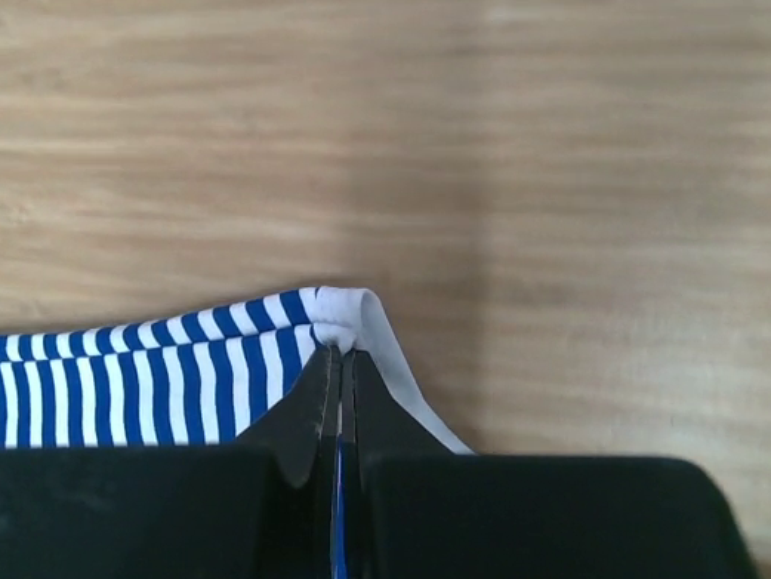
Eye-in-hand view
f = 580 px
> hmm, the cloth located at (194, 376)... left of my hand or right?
I'm going with left.
